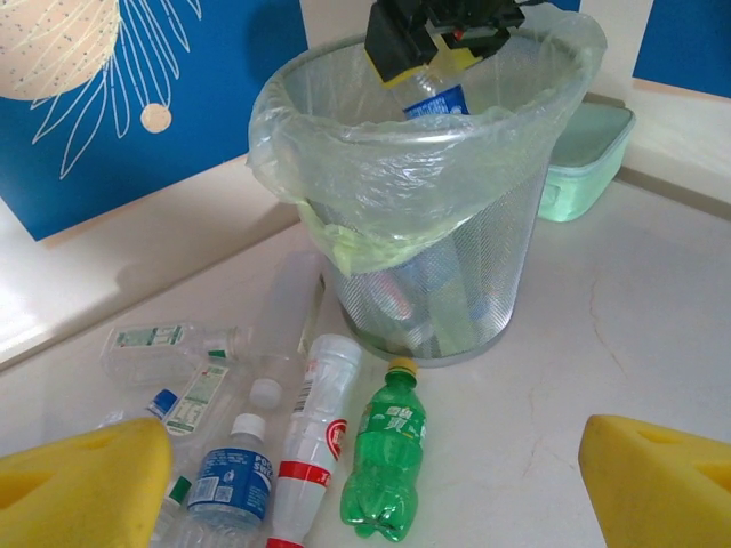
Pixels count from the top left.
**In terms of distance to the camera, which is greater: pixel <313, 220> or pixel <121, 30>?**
pixel <121, 30>

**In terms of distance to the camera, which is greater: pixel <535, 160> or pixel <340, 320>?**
pixel <340, 320>

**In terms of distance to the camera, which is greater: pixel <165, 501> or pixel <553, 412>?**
pixel <553, 412>

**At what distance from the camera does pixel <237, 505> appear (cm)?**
35.0

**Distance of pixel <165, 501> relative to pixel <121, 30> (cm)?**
48.1

